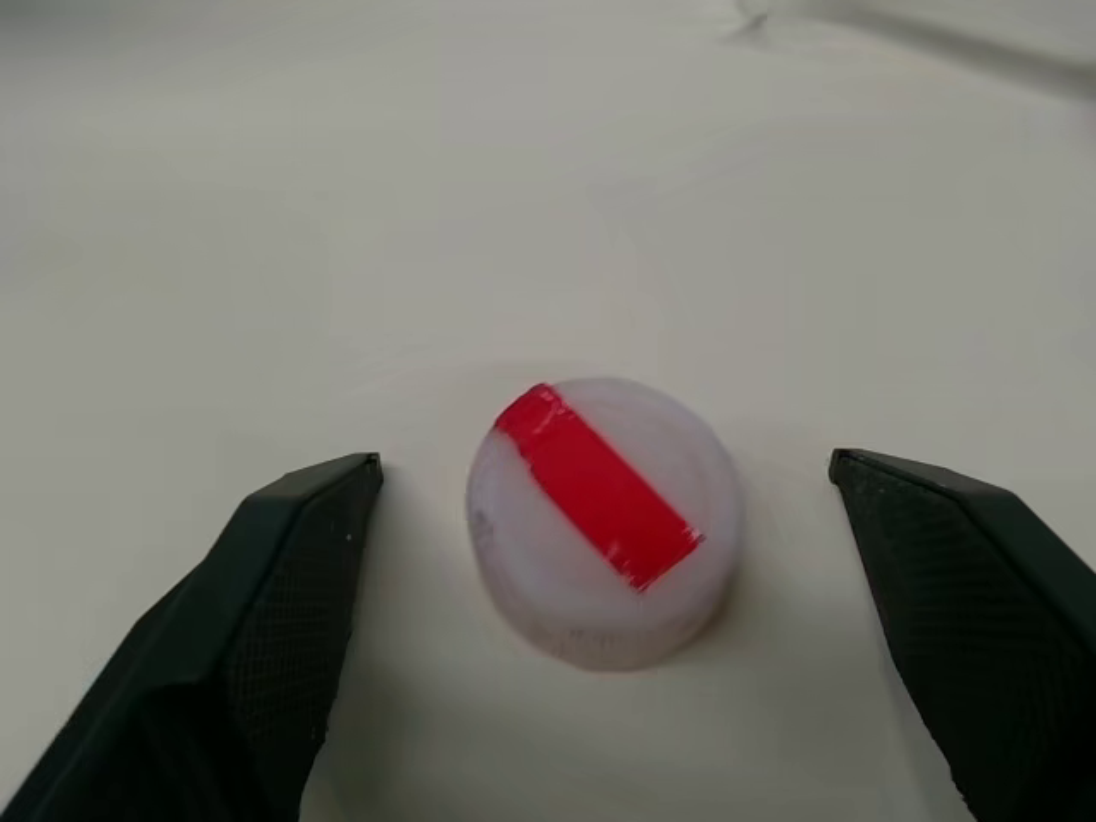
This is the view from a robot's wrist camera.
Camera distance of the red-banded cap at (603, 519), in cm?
8.4 centimetres.

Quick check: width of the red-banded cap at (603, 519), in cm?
3.6 centimetres.

